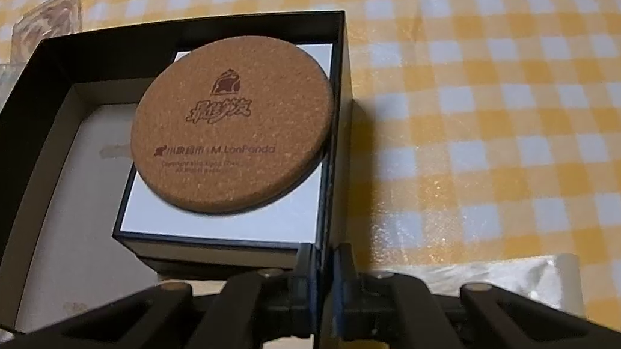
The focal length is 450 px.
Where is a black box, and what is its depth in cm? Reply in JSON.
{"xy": [29, 256], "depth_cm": 22.6}
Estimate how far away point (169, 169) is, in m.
0.186
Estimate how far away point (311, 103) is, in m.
0.198
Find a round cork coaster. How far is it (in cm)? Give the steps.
Position in the image: (229, 126)
Edge pixels: (143, 178), (323, 71)
Apparent span = √((323 − 143)² + (178 − 71)²) = 209 px
Physical span ≈ 9.6 cm
Depth = focal length × physical span / apparent span = 450 × 9.6 / 209 = 20.7 cm
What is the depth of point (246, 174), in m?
0.181
